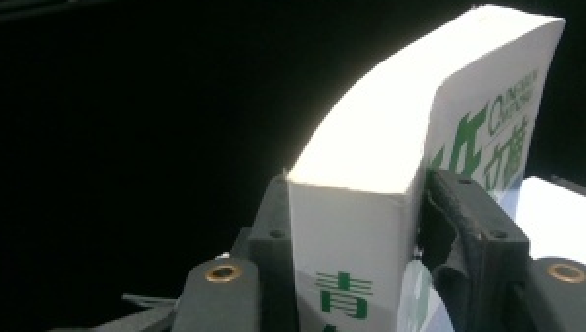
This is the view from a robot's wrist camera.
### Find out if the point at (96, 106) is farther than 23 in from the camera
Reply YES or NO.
YES

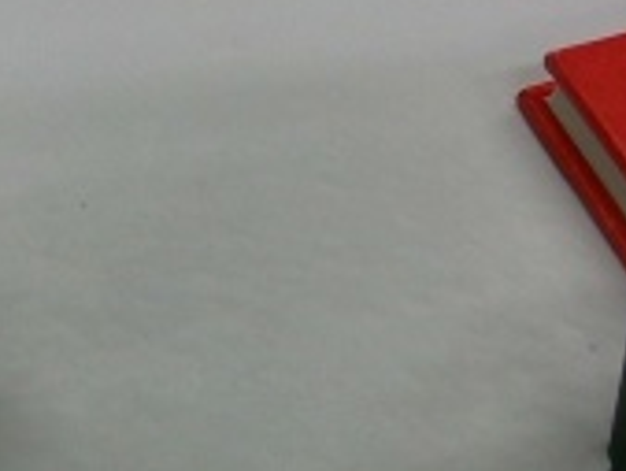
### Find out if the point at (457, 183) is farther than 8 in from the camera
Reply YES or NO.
NO

